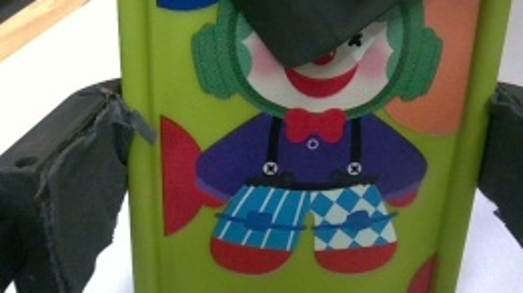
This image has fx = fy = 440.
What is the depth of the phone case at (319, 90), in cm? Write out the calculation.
Physical size ≈ 7.2 cm
Opposite edges: (123, 90), (491, 90)
Size in pixels = 491 − 123 = 368 px
Depth = focal length × physical size ÷ size in pixels = 440 × 7.2 ÷ 368 = 8.6 cm
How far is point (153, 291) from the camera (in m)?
0.099
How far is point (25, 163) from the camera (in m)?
0.064
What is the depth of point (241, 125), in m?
0.088
